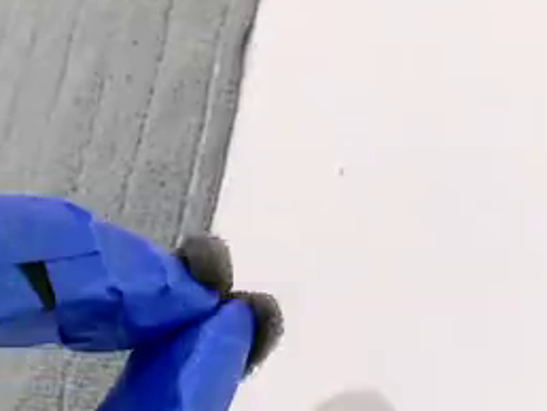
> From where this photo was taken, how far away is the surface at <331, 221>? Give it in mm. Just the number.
179
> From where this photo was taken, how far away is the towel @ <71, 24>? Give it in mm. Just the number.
285
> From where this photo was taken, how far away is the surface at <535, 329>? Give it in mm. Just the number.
140
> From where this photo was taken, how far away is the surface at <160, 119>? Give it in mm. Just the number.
231
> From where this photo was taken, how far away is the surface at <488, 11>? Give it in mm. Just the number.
168
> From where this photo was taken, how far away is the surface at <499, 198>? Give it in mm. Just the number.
153
